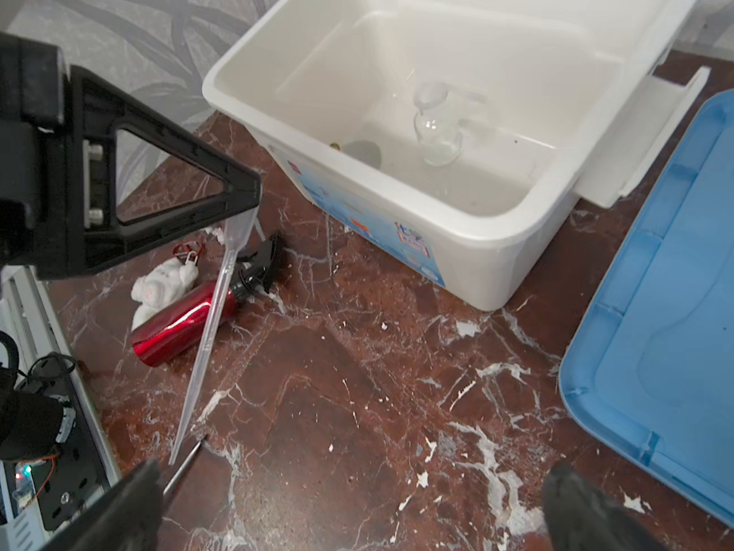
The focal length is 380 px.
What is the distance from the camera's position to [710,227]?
1.079ft

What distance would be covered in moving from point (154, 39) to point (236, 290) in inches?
17.54

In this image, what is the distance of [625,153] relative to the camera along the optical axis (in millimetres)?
222

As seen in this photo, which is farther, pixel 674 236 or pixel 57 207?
pixel 674 236

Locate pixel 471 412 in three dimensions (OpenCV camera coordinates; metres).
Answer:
(0.086, 0.106, 0.326)

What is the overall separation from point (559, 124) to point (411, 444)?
0.318m

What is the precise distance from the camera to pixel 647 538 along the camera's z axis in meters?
0.072

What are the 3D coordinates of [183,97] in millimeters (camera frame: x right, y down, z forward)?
(-327, -296, 647)

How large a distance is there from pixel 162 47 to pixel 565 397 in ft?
2.323

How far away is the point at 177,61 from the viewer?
2.008 ft

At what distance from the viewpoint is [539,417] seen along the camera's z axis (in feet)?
1.021

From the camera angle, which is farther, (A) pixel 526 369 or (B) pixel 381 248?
(B) pixel 381 248

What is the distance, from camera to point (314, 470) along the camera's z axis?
341mm

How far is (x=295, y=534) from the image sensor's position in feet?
1.064

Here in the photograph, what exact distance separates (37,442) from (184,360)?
162 millimetres

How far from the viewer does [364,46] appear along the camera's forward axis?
445 mm

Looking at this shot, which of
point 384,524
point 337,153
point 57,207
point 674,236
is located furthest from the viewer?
point 674,236

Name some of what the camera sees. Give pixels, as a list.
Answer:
- small glass jar (435, 130)
- thin clear dropper (207, 330)
